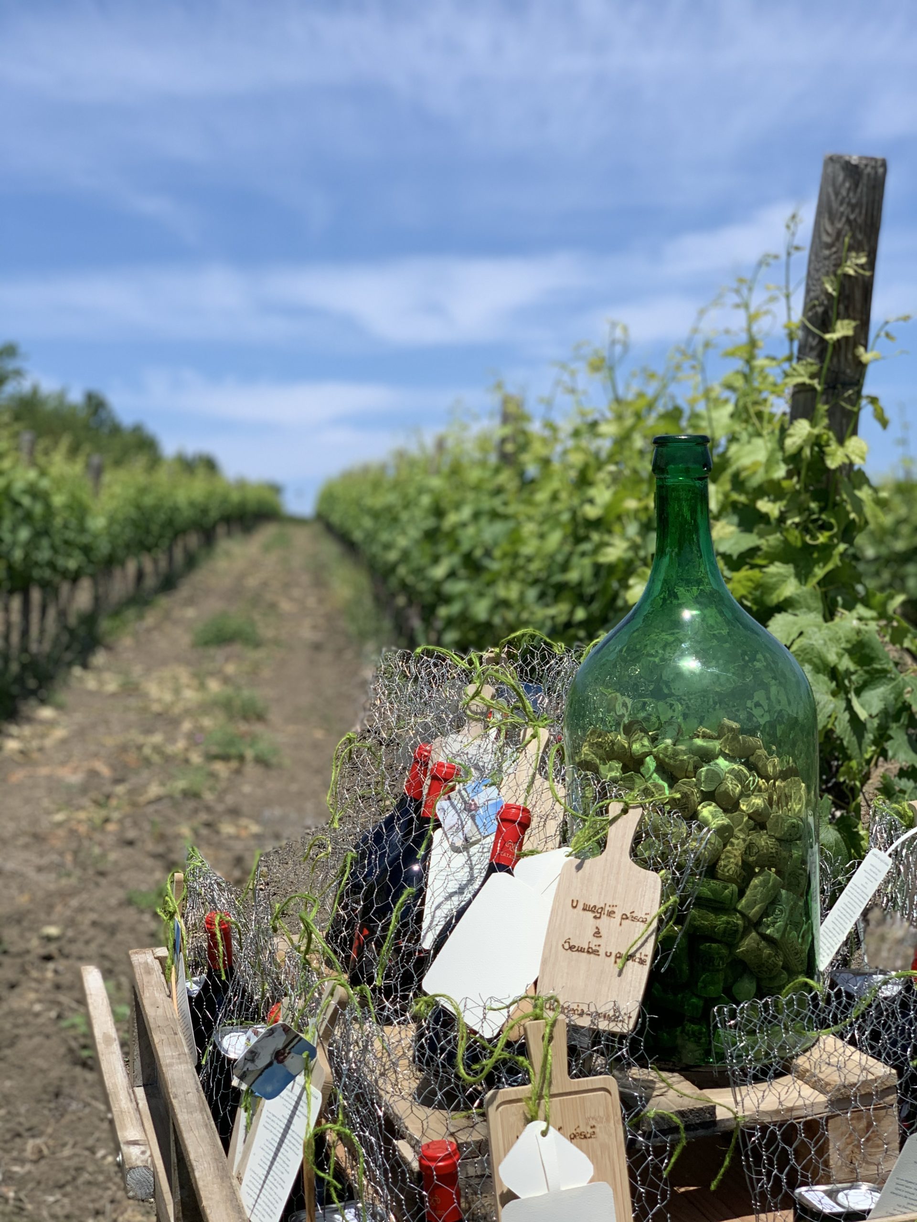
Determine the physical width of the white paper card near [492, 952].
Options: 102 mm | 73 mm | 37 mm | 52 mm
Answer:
73 mm
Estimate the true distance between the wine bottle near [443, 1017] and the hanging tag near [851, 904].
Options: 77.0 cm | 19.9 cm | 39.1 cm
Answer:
39.1 cm
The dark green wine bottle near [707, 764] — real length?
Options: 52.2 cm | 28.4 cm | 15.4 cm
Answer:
52.2 cm
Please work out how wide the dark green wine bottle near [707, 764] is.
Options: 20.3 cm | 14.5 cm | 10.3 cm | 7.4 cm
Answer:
20.3 cm
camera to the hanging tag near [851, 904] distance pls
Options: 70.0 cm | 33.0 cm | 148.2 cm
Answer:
148.2 cm
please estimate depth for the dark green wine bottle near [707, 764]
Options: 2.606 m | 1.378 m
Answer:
1.378 m
